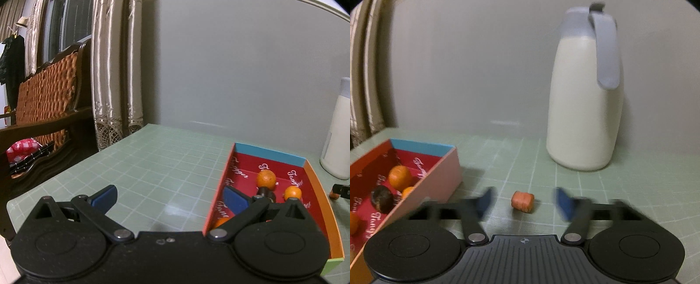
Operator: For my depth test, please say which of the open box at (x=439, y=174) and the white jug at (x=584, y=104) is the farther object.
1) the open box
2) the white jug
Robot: 2
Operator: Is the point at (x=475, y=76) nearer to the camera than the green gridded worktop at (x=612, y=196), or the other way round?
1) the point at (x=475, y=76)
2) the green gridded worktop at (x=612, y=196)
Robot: 2
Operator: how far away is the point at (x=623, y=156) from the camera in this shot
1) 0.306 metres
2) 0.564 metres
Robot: 1
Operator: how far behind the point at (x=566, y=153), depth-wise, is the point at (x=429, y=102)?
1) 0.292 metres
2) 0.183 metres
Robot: 2
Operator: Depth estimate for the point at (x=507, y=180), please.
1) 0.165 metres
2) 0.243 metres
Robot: 2
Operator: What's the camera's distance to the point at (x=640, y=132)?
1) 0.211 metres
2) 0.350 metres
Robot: 2
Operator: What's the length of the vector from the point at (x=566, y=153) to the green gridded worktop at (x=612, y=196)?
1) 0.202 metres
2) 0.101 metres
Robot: 2
